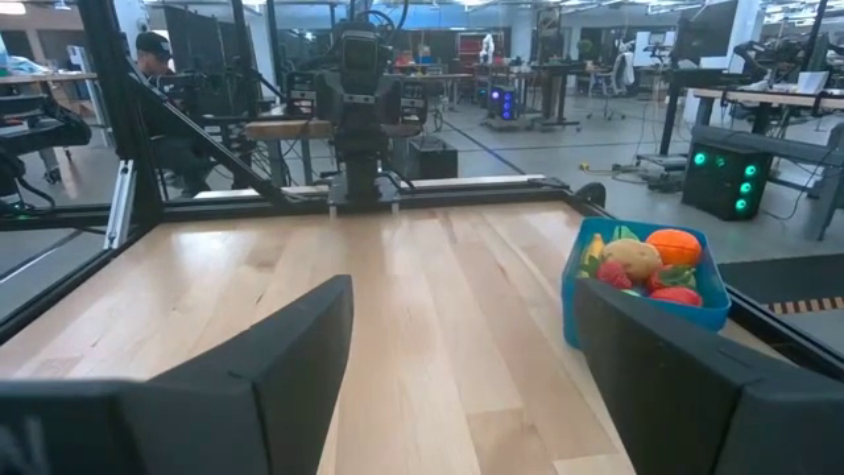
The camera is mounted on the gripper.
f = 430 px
in-plane offset from the gripper axis to the blue rectangular plastic tupperware (cm; count right and up as positive) = (21.9, -12.3)
the blue rectangular plastic tupperware depth (cm) = 33.9
the orange toy fruit L/R of the fingertips = right
